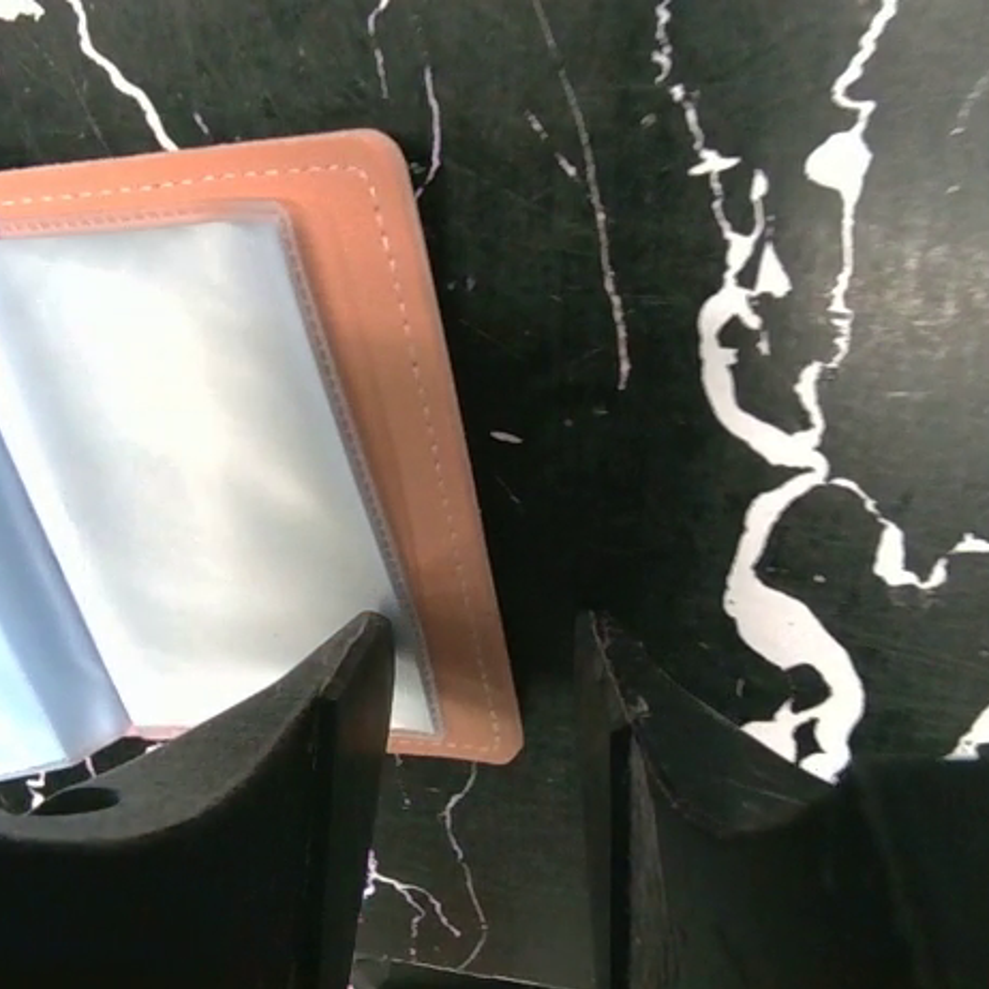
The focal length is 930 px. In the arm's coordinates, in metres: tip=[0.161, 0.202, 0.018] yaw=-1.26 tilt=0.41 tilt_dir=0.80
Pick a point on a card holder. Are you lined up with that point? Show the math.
Card holder: at (420, 322)
Spot straight below the gripper: (480, 623)
Offset right in the image ~ -0.007 m
Offset up in the image ~ 0.051 m
Image right, in the arm's axes = (cos(yaw), sin(yaw)) = (cos(-1.26), sin(-1.26)) = (0.306, -0.952)
Image up, in the arm's axes = (-sin(yaw), cos(yaw)) = (0.952, 0.306)
Move = offset right * image right + offset up * image up = -0.007 * (0.306, -0.952) + 0.051 * (0.952, 0.306) = (0.046, 0.022) m
Goal = tip + move = (0.161, 0.202) + (0.046, 0.022) = (0.207, 0.224) m
Distance to move = sqrt(0.046**2 + 0.022**2) = 0.051 m
Lined up (within 0.02 m)? 0.051 >= 0.02, so no
